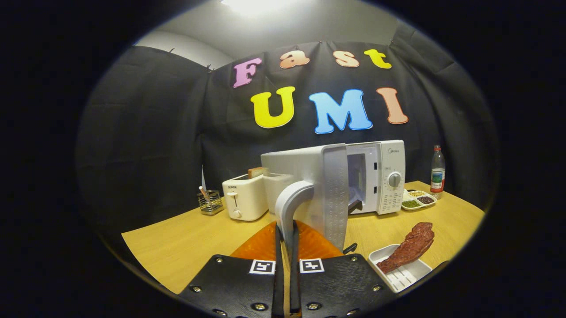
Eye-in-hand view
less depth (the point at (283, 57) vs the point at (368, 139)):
The point at (368, 139).
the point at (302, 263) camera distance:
2.6 in.
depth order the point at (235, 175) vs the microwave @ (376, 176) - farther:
The point at (235, 175).
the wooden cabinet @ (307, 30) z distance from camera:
Wooden cabinet not found.
